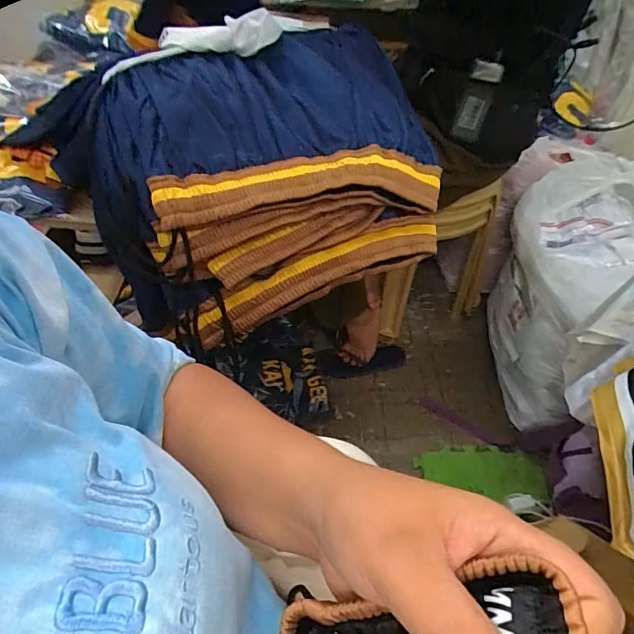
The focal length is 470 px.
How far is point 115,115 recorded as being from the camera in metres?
0.418

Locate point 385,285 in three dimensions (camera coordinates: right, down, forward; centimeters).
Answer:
(15.8, -7.3, 108.7)

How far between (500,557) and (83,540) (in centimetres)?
14.4

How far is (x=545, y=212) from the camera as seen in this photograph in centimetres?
103.2

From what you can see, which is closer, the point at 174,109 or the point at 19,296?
the point at 19,296

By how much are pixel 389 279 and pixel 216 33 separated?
2.258 feet

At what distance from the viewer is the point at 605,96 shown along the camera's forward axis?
1188 mm

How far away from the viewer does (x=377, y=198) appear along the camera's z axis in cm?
48.8

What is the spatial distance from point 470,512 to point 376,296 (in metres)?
0.939

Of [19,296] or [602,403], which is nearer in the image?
[19,296]

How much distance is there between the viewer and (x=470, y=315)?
51.56 inches

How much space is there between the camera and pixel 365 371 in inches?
48.32

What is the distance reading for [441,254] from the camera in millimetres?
1341

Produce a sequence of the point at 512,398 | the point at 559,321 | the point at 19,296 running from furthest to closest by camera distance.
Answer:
1. the point at 512,398
2. the point at 559,321
3. the point at 19,296

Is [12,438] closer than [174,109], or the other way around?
[12,438]

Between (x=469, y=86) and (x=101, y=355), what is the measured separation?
0.715 m

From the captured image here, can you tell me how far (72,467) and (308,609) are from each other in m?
0.117

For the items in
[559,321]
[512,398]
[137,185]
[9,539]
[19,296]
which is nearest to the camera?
[9,539]

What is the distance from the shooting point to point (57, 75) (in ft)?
2.333

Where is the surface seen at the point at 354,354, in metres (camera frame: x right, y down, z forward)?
(0.097, 0.095, 1.197)

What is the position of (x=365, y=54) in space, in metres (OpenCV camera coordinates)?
(0.054, -0.292, 0.523)

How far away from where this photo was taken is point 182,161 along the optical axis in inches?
16.47

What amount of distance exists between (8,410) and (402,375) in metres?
1.134
